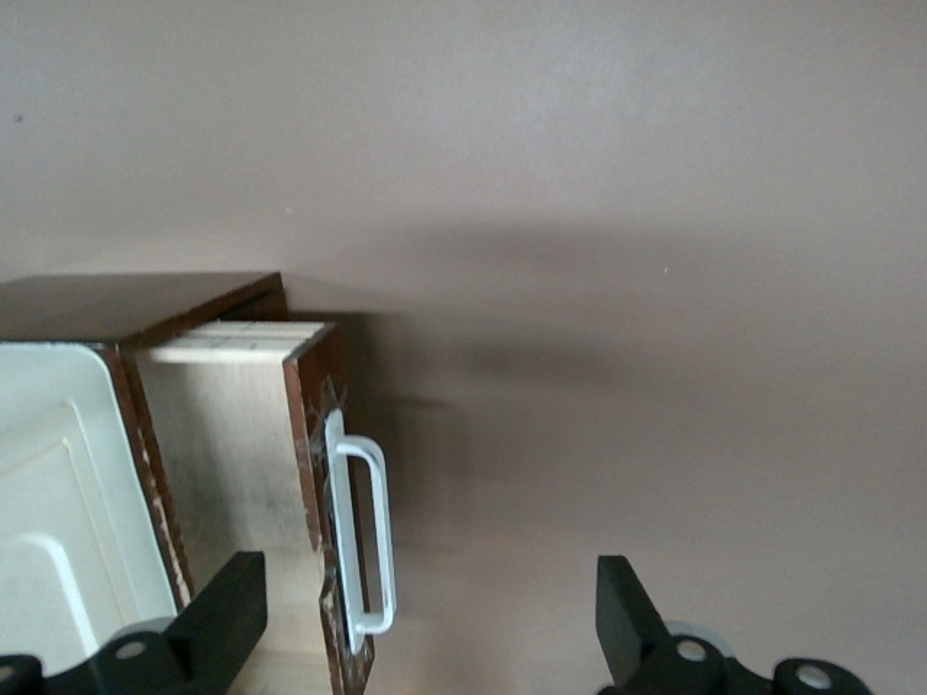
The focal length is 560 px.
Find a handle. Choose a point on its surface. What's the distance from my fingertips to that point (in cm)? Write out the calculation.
Where the fingertips would meet: at (426, 535), depth ≈ 16.3 cm
Handle: at (342, 445), depth ≈ 38.9 cm
Forward = object depth - fingertip depth = 38.9 - 16.3 = 22.6 cm
Right of the fingertips ≈ -7.5 cm
Down from the fingertips ≈ 1.0 cm
Straight-line distance = sqrt(forward^2 + right^2 + down^2) = sqrt(22.6^2 + (-7.5)^2 + 1.0^2) = 23.8 cm
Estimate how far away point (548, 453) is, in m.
0.55
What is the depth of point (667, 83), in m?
0.42
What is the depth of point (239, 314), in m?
0.45
